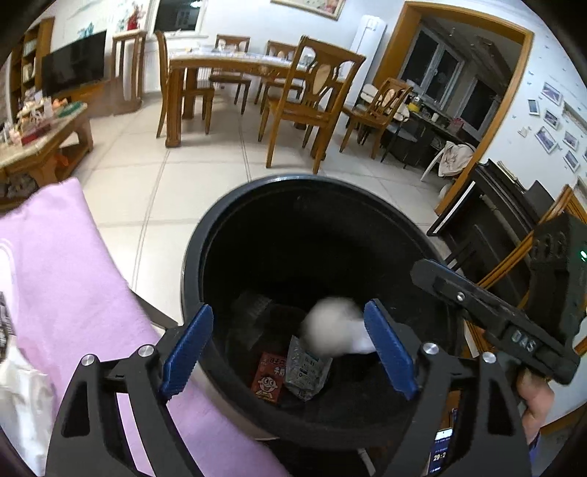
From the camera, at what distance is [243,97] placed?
7.567 feet

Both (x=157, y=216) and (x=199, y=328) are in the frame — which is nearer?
(x=199, y=328)

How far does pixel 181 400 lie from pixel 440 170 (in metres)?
2.891

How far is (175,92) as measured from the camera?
1259mm

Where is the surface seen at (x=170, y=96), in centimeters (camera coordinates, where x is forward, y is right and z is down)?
(127.3, -89.7, -112.6)

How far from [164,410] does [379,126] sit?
9.326 ft

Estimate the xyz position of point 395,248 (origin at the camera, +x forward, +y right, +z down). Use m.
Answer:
(0.270, 0.137, 0.004)

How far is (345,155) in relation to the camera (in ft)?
7.591

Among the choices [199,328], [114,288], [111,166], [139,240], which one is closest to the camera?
[199,328]

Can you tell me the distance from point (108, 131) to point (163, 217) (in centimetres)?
169.2

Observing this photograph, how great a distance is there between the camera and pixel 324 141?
5.696ft

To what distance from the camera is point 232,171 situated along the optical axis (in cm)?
156.8

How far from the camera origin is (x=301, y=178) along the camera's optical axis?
0.838ft

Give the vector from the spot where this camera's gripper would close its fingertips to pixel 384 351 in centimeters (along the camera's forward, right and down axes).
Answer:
(-4.5, 4.2, 1.2)

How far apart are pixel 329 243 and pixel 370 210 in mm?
72

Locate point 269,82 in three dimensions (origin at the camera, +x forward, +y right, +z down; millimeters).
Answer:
(2291, -237, -2026)

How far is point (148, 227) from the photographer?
1.074 m

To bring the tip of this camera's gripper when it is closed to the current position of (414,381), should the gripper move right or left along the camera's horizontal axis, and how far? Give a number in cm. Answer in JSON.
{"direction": "right", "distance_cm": 4.3}

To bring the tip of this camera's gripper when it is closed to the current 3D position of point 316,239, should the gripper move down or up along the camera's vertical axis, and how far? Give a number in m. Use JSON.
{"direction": "up", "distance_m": 0.043}

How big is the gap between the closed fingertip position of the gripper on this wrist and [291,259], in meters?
0.181

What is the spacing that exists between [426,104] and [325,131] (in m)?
2.662

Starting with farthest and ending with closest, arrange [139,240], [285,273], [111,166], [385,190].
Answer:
[385,190] → [111,166] → [139,240] → [285,273]

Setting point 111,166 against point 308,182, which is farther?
point 111,166

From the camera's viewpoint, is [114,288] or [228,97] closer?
[114,288]

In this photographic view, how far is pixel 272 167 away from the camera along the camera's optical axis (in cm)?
173.2

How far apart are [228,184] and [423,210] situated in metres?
1.895

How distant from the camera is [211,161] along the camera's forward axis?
5.218ft
